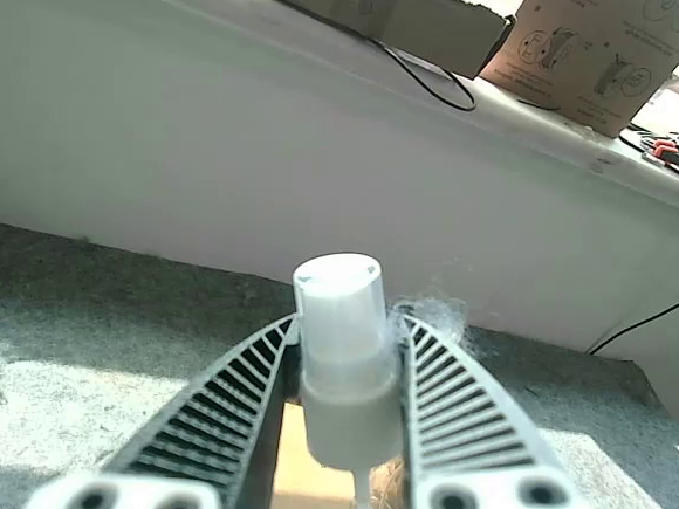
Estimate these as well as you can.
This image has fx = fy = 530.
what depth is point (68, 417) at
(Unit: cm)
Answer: 35.4 centimeters
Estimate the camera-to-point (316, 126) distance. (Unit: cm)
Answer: 46.7 centimeters
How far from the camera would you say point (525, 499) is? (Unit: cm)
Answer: 7.4 centimeters
